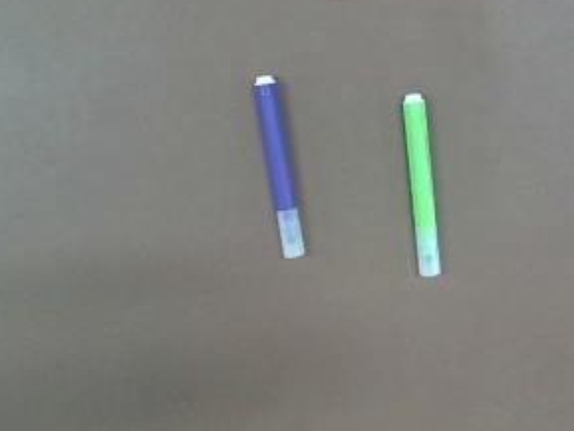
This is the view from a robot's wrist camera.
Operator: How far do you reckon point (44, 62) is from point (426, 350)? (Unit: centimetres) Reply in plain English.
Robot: Looks like 35.0 cm.
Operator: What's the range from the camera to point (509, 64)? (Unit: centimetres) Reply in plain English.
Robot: Roughly 53.6 cm.
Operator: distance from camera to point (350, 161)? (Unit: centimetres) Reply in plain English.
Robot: 56.2 cm, roughly.
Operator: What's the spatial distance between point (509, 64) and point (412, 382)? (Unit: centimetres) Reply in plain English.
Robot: They're about 24.7 cm apart.
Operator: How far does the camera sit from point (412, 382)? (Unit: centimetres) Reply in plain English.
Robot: Somewhere near 57.8 cm.
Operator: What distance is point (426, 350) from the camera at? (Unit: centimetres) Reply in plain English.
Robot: Looks like 57.4 cm.
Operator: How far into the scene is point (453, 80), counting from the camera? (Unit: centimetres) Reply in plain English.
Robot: That's 54.3 cm.
